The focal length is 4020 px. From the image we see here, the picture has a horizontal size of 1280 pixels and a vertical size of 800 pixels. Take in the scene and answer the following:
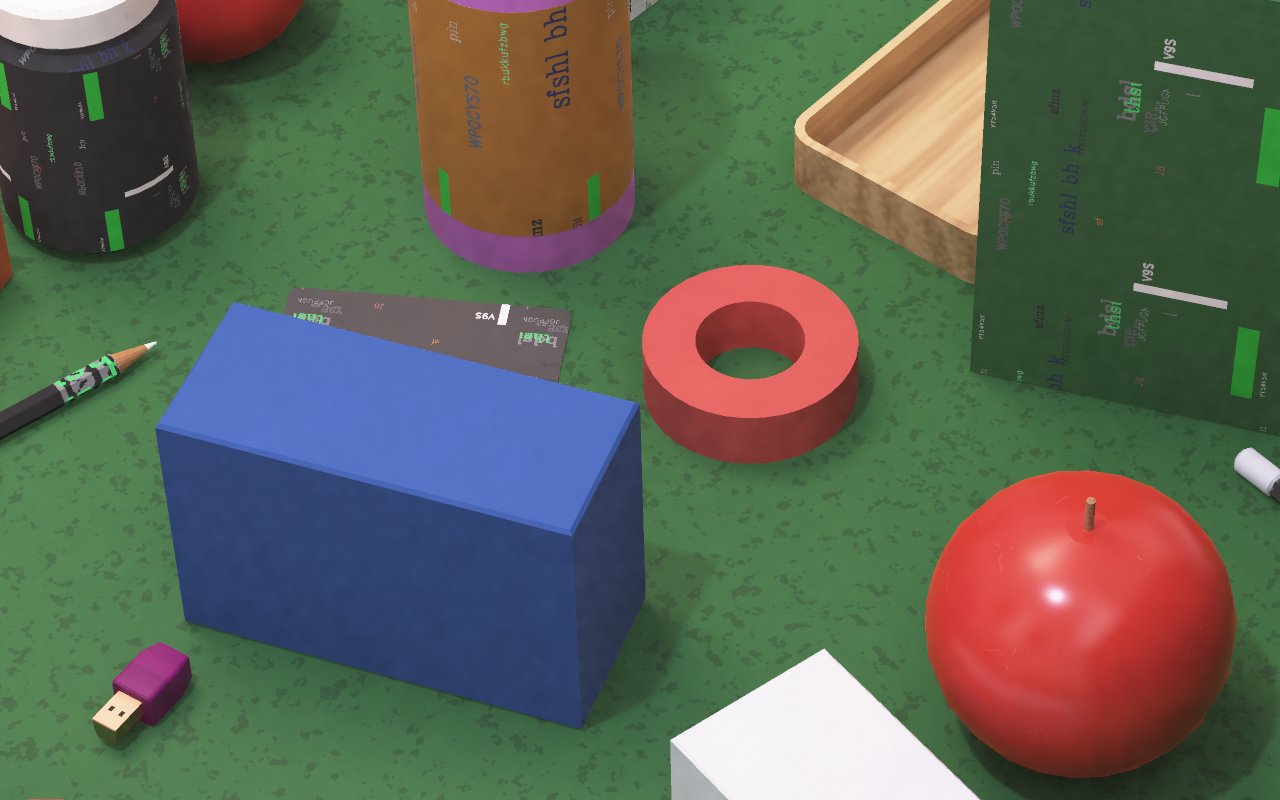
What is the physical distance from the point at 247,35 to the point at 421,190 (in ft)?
0.249

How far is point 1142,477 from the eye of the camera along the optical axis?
1150 millimetres

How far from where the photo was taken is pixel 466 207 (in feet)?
3.942

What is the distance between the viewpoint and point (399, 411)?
1.063m

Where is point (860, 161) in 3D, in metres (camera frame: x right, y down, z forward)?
(0.068, -0.074, 1.241)

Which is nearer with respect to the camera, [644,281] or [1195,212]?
[1195,212]

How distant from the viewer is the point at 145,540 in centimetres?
114.1

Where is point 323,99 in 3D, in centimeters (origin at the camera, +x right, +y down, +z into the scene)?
(-10.0, -9.5, 127.1)

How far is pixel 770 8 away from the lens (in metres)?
1.297

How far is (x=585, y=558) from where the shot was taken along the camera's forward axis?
1.050 m

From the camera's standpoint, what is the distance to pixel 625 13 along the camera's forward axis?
117.2 centimetres

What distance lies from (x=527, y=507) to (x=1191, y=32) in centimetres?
21.7

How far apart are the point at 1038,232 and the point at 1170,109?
64 mm

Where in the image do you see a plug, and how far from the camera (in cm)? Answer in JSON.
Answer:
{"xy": [144, 691], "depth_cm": 108.6}

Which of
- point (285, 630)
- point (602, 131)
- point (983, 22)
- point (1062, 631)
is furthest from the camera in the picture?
point (983, 22)

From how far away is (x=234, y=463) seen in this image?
106.1 cm

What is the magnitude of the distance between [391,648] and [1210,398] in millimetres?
250

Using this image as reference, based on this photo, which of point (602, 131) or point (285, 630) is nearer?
point (285, 630)
